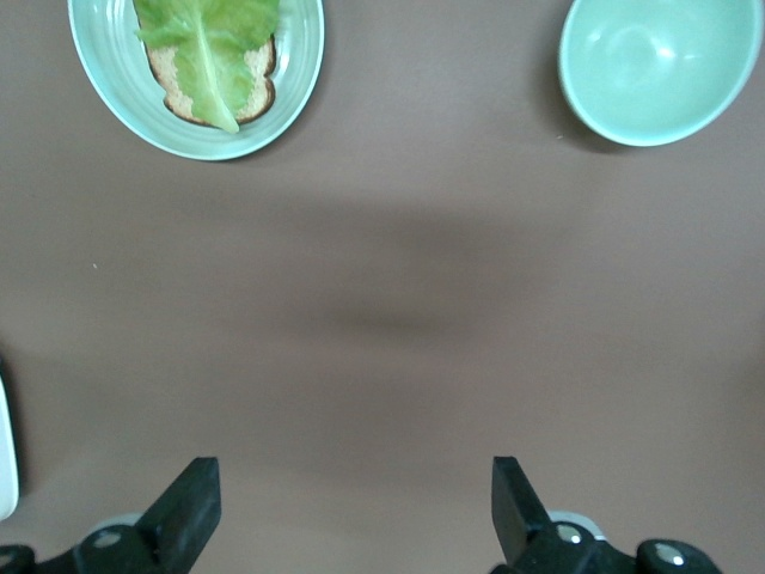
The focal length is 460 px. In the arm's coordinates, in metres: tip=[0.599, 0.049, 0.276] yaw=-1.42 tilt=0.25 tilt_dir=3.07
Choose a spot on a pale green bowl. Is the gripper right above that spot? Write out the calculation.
Pale green bowl: at (652, 68)
Spot straight below the gripper: (391, 259)
Error right in the picture: about 0.205 m
Error up in the picture: about 0.156 m
Picture right, in the arm's axes = (cos(yaw), sin(yaw)) = (cos(-1.42), sin(-1.42)) = (0.150, -0.989)
Picture up, in the arm's axes = (-sin(yaw), cos(yaw)) = (0.989, 0.150)
Move = error right * picture right + error up * picture up = 0.205 * (0.150, -0.989) + 0.156 * (0.989, 0.150) = (0.185, -0.179) m
Goal = tip + move = (0.599, 0.049) + (0.185, -0.179) = (0.784, -0.130) m
Length of the move = sqrt(0.185^2 + (-0.179)^2) = 0.257 m
Lined up (within 0.02 m)? 0.257 >= 0.02, so no
